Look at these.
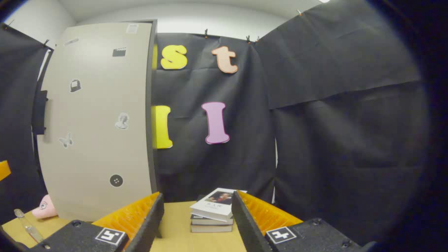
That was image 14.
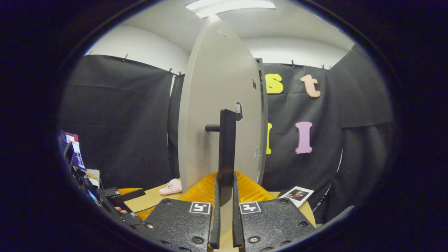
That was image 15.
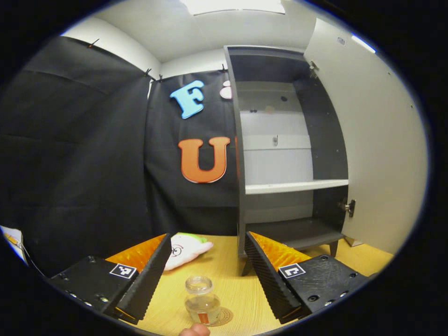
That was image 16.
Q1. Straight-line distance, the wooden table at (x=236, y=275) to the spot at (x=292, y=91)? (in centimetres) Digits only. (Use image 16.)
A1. 96.9

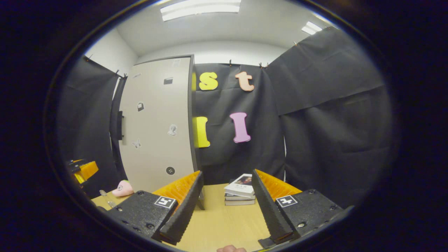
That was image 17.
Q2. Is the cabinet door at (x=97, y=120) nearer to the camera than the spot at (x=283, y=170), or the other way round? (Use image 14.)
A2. cabinet door at (x=97, y=120)

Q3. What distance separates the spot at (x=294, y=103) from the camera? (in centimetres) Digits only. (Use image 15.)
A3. 23.7

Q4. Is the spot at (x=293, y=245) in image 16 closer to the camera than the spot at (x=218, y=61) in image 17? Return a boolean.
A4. True

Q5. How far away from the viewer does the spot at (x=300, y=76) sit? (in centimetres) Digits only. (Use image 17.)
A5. 68.5

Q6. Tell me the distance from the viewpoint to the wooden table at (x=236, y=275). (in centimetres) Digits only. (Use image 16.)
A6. 36.7

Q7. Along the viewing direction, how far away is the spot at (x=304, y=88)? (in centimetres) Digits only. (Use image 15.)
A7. 22.1

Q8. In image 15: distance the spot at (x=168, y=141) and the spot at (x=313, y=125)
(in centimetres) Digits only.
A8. 44.1

